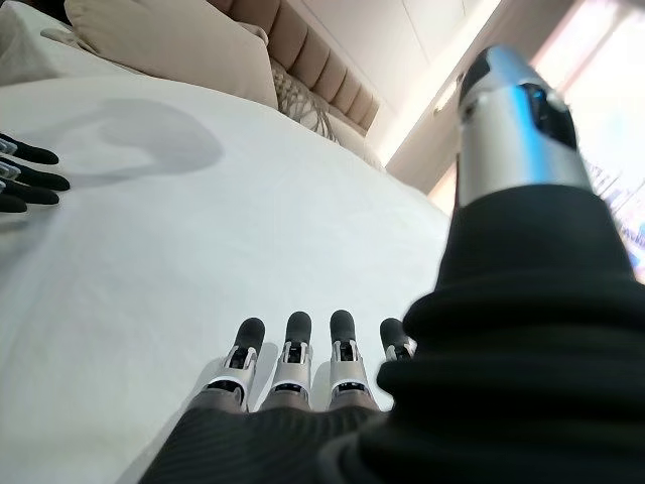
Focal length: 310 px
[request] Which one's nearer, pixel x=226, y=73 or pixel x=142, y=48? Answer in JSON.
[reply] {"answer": "pixel x=142, y=48"}
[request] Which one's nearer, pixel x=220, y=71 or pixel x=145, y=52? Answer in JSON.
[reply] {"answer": "pixel x=145, y=52"}
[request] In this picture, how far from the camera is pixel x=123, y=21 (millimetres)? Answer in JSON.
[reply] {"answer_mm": 668}
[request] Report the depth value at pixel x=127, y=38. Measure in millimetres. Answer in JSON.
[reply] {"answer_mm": 665}
